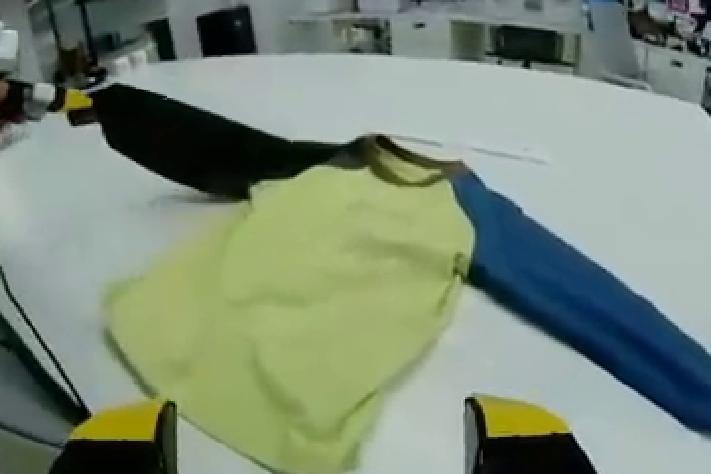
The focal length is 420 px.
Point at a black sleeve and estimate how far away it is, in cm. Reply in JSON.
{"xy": [209, 154], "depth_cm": 51.2}
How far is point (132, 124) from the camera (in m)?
0.48
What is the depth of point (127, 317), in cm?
35.9
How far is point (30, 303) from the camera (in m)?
0.39
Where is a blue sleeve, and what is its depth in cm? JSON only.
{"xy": [524, 264], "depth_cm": 36.2}
